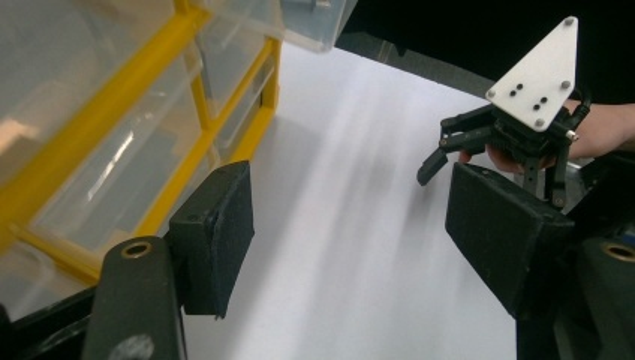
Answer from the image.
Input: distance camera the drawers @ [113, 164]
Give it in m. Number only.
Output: 0.148
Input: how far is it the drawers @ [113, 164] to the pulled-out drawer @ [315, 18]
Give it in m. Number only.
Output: 0.119
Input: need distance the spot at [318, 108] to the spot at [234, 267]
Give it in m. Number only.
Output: 0.366
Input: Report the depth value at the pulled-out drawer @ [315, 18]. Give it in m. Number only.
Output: 0.160
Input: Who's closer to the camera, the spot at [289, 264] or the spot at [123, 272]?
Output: spot at [123, 272]
